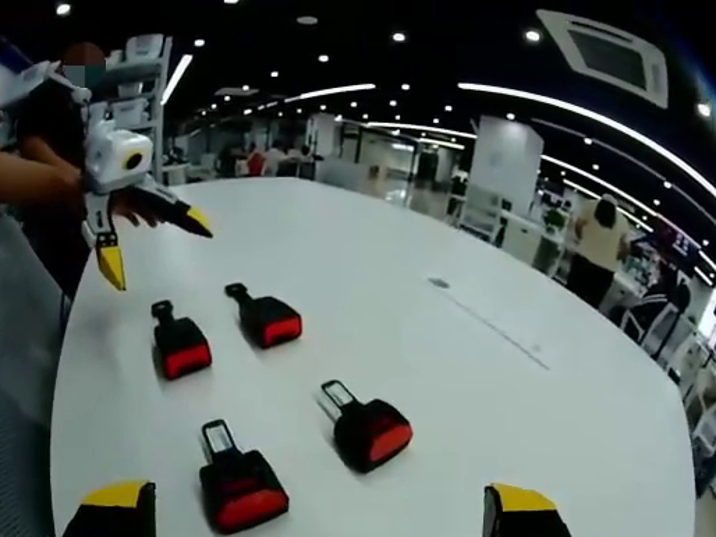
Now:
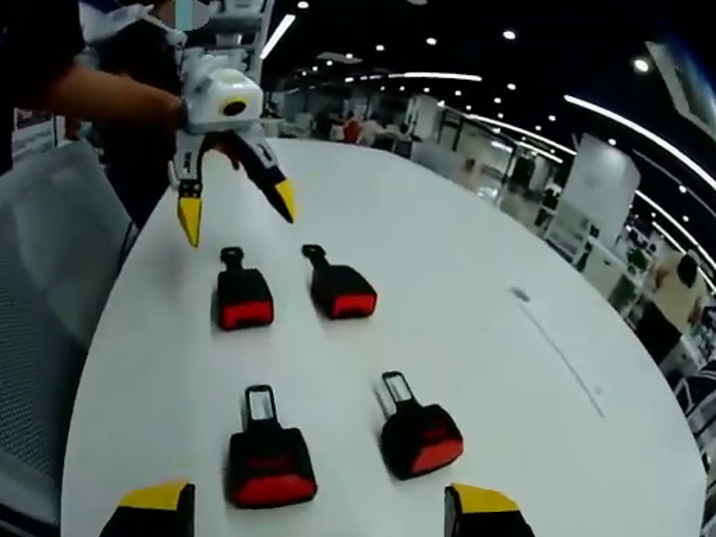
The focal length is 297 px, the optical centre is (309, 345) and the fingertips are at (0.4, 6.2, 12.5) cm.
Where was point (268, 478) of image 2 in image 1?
[242, 499]
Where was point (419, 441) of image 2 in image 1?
[370, 435]
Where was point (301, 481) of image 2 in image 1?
[273, 495]
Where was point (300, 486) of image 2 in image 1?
[273, 499]
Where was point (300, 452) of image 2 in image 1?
[264, 470]
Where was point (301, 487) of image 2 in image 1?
[274, 500]
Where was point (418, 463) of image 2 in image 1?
[374, 455]
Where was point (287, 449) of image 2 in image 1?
[252, 470]
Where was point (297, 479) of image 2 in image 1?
[269, 493]
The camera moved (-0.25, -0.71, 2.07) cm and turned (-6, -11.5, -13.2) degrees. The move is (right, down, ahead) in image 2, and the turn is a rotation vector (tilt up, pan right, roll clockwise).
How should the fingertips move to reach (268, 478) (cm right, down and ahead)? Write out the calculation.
Match in image 1: (242, 499)
Lens distortion: too large to triangulate
Estimated depth: about 15.4 cm
Right of the camera: about -2.3 cm
Down from the camera: about 7.5 cm
From the fingertips = (right, down, depth) - fingertips = (-2.3, 7.5, 15.4) - (0.4, 6.2, 12.5) = (-2.7, 1.3, 2.9) cm
Between the fingers? no
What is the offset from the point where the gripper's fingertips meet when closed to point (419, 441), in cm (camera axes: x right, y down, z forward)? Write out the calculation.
Match in image 1: (370, 435)
Lens distortion: too large to triangulate
Estimated depth: about 17.6 cm
Right of the camera: about 7.2 cm
Down from the camera: about 6.2 cm
From the fingertips = (right, down, depth) - fingertips = (7.2, 6.2, 17.6) - (0.4, 6.2, 12.5) = (6.8, 0.0, 5.1) cm
Between the fingers? no
